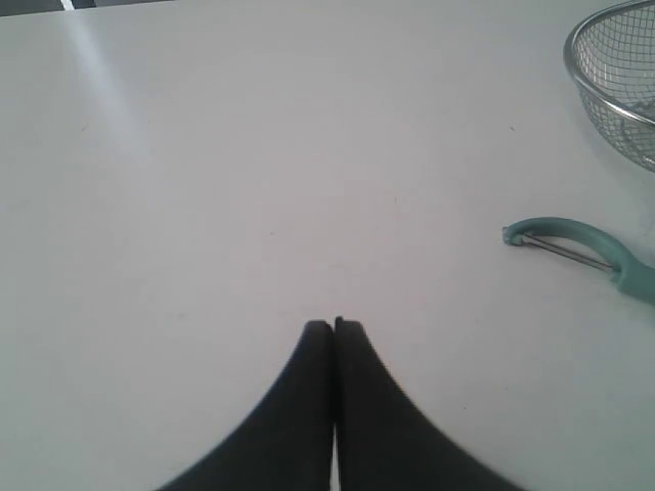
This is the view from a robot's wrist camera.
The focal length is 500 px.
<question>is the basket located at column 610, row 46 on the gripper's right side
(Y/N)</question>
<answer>Y</answer>
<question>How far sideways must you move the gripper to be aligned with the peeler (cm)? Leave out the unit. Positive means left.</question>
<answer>-16.7</answer>
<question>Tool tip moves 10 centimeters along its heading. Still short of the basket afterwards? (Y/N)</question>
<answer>Y</answer>
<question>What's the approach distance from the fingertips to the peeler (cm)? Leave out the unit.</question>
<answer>15.2</answer>
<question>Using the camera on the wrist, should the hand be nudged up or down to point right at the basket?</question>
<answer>up</answer>
